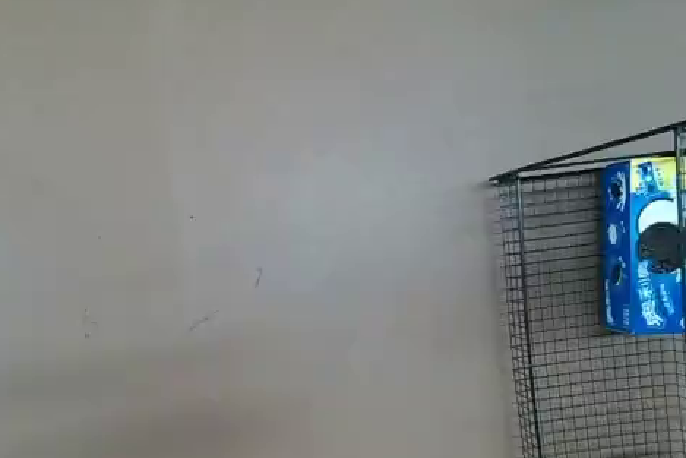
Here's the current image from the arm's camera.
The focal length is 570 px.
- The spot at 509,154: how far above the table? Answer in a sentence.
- It's 0.0 inches up.
